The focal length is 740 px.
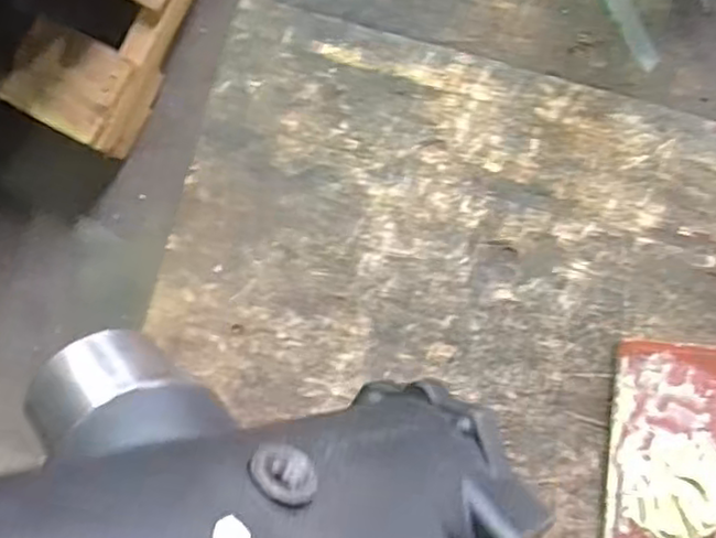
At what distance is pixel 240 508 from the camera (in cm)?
37.4

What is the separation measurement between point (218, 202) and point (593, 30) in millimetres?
365

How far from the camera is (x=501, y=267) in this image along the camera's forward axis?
649 millimetres

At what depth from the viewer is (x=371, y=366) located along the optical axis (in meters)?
0.658

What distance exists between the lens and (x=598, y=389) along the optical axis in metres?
0.635

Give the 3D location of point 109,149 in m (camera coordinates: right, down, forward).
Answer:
(-0.372, -0.179, 1.126)

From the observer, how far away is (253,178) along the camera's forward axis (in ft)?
2.209

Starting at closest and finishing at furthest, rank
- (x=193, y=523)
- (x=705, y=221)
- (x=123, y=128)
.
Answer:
(x=193, y=523), (x=705, y=221), (x=123, y=128)

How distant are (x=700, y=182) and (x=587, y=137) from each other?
0.343 feet

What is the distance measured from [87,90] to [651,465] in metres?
0.892

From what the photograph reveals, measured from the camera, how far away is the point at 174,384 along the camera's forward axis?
46.6 centimetres

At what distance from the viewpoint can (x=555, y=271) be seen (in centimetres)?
64.2

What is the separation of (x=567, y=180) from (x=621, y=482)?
0.265 metres

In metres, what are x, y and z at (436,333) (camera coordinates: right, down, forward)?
(0.070, 0.057, 0.653)

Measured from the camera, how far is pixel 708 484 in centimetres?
61.7

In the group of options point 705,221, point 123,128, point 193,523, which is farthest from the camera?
point 123,128

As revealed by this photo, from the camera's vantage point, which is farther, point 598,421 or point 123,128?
point 123,128

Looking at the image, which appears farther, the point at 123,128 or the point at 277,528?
the point at 123,128

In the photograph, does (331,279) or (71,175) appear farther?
(71,175)

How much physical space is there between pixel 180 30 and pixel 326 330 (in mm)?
691

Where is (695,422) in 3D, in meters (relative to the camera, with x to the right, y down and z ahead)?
(0.288, 0.131, 0.621)

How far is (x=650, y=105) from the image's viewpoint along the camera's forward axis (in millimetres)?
638

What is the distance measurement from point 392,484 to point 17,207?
95.3 centimetres
